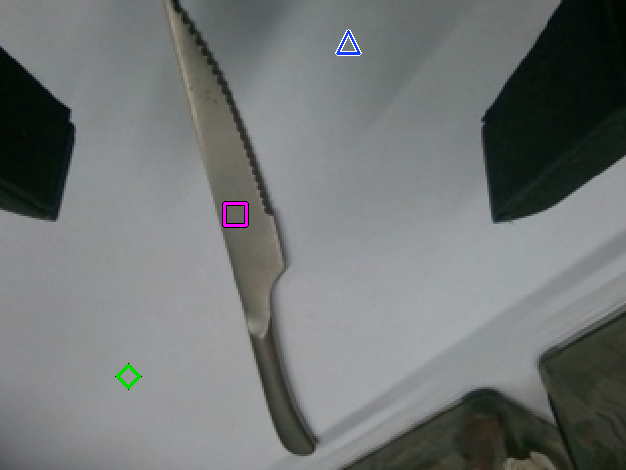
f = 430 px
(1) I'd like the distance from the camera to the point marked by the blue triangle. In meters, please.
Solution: 0.121 m
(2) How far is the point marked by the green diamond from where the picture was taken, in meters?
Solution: 0.229 m
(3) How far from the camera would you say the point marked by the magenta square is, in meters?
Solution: 0.156 m
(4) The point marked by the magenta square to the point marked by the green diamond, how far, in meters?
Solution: 0.132 m
